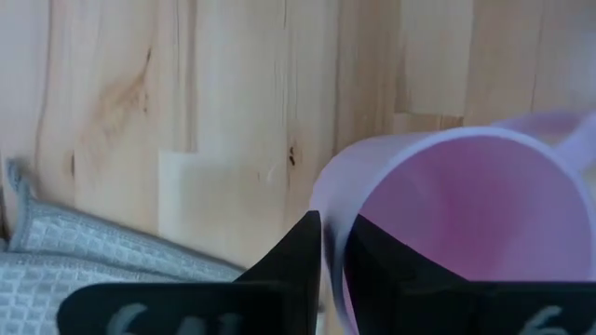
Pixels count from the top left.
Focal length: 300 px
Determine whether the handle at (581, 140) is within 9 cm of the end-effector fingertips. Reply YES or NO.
NO
